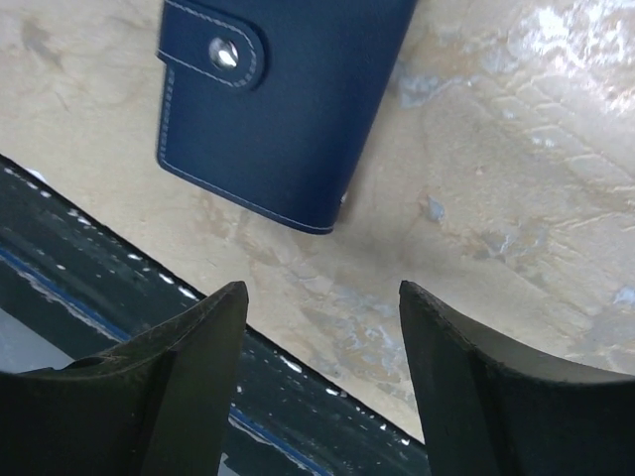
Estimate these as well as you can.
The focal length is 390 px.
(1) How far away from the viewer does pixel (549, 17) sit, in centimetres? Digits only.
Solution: 11.3
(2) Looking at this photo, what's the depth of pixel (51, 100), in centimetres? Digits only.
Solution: 18.0
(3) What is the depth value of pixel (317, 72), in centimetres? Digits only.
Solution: 12.2
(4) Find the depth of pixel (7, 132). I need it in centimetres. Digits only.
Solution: 19.7
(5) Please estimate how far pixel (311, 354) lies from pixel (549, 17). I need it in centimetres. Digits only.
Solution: 16.8
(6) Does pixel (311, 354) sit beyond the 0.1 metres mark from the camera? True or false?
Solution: True
